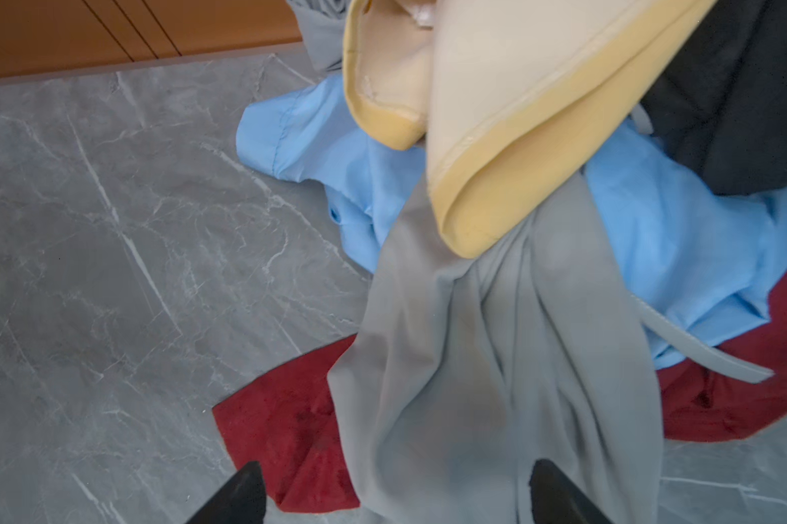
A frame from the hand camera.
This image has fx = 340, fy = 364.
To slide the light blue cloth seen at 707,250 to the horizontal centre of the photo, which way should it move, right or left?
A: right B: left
B
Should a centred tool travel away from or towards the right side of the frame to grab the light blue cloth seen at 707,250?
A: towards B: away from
A
